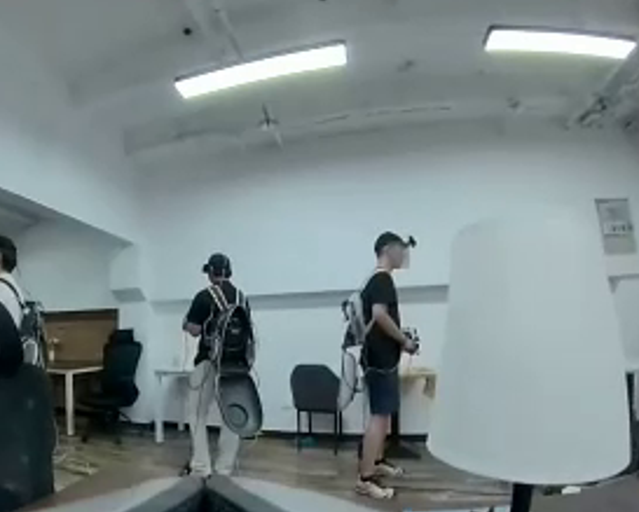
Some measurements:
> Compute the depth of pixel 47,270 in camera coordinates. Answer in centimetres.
402.3 cm
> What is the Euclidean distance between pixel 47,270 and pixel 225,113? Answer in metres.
3.330 m
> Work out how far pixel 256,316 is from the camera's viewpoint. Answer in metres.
3.831 m
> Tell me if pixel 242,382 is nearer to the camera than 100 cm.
No
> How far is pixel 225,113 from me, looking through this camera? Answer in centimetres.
365.7 cm
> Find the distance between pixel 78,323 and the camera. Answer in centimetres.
394.3 cm
